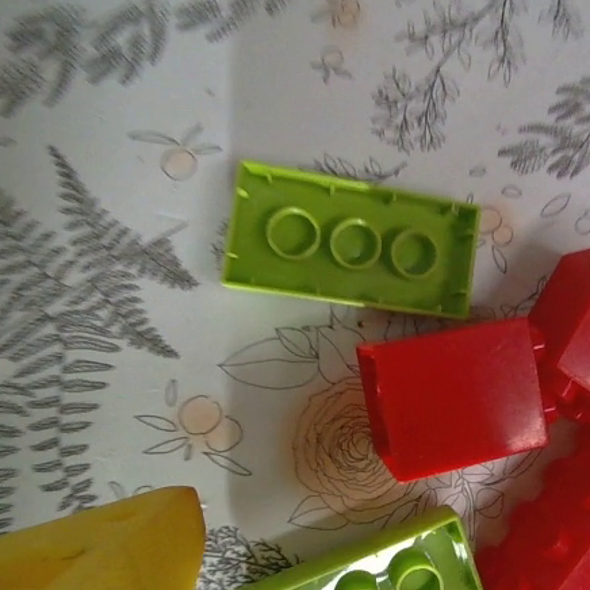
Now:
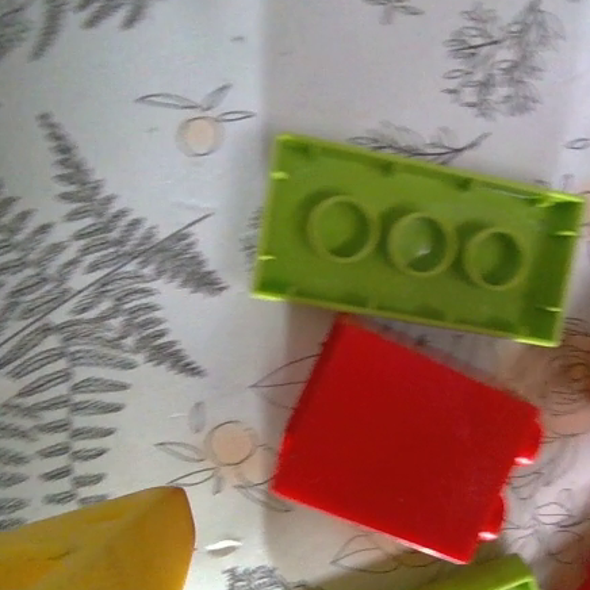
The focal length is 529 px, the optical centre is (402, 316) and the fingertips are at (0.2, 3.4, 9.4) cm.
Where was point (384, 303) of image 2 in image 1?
[329, 291]
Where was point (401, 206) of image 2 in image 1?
[339, 216]
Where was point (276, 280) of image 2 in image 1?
[240, 274]
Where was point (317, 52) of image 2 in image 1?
[272, 103]
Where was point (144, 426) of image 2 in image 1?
[124, 401]
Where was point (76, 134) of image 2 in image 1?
[77, 163]
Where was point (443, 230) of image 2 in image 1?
[373, 234]
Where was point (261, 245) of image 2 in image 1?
[228, 247]
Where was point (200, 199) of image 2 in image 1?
[178, 213]
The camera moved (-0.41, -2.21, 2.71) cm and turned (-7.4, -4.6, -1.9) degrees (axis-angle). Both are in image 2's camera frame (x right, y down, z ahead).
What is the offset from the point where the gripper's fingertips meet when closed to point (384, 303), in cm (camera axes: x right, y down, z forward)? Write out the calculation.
In image 1: (329, 291)
Lens distortion: small
With the camera's turn undone = (329, 291) rotated by (7.4, 4.6, 1.9) degrees = (373, 220)
Parallax in y = 220 − 303 = -83 px
Pixels from centre = 220 − 316 = -96 px
Depth = (focal length × move down − pixels from centre × move ahead) ÷ parallax = (529 × (-2.21) − (-96) × 2.71) ÷ (-83) = (-1169.09 − (-260.16)) ÷ (-83) = -908.93 ÷ (-83) = 11.0 cm
Right of the camera = (x − centre x) × depth ÷ focal length = (384 − 402) × 11.0 ÷ 529 = -0.4 cm
Down from the camera = (y − centre y) × depth ÷ focal length = (303 − 316) × 11.0 ÷ 529 = -0.3 cm
Offset = (right, down, depth) − fingertips = (-0.4, -0.3, 11.0) − (0.2, 3.4, 9.4) = (-0.6, -3.7, 1.6) cm
Between the fingers? no
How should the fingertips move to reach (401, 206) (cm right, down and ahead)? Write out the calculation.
In image 1: (339, 216)
Lens distortion: small
With the camera's turn undone = (339, 216) rotated by (7.4, 4.6, 1.9) degrees = (385, 142)
Parallax in y = 142 − 206 = -64 px
Pixels from centre = 142 − 316 = -174 px
Depth = (focal length × move down − pixels from centre × move ahead) ÷ parallax = (529 × (-2.21) − (-174) × 2.71) ÷ (-64) = (-1169.09 − (-471.54)) ÷ (-64) = -697.55 ÷ (-64) = 10.9 cm
Right of the camera = (x − centre x) × depth ÷ focal length = (401 − 402) × 10.9 ÷ 529 = 0.0 cm
Down from the camera = (y − centre y) × depth ÷ focal length = (206 − 316) × 10.9 ÷ 529 = -2.3 cm
Offset = (right, down, depth) − fingertips = (0.0, -2.3, 10.9) − (0.2, 3.4, 9.4) = (-0.2, -5.7, 1.5) cm
Between the fingers? no
